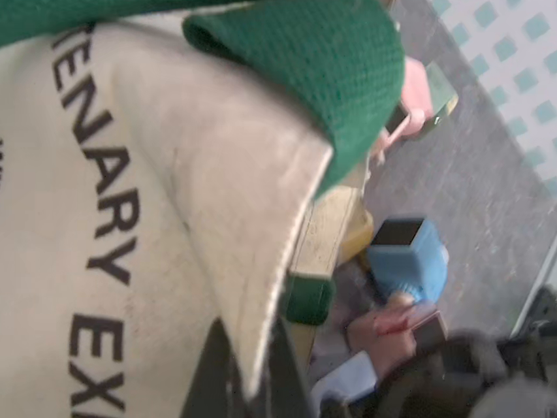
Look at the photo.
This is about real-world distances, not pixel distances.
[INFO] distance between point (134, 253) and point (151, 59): 4.5 cm
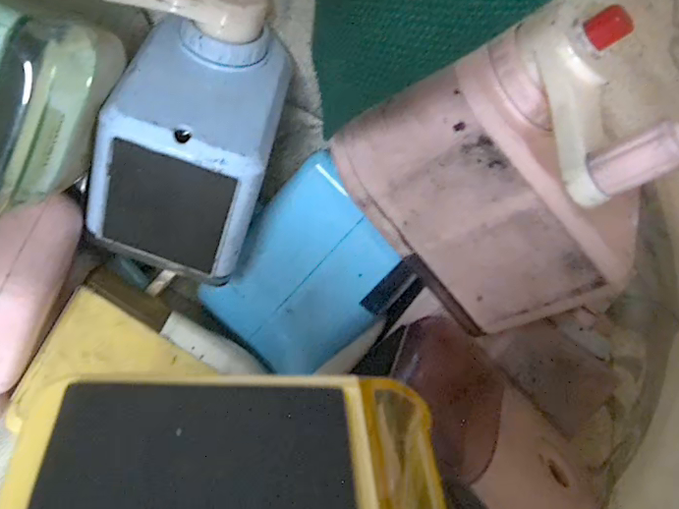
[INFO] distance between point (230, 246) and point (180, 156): 3.6 cm
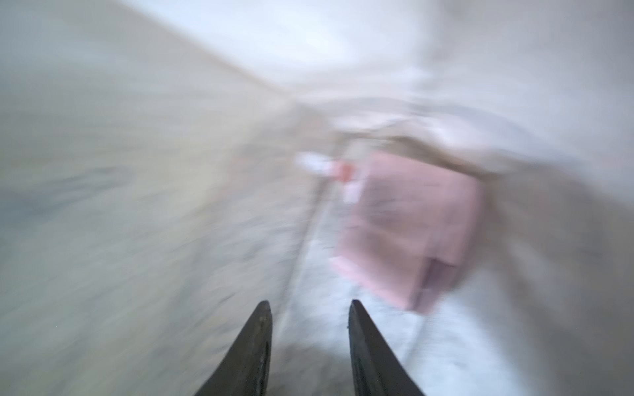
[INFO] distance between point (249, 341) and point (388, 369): 4.5 cm
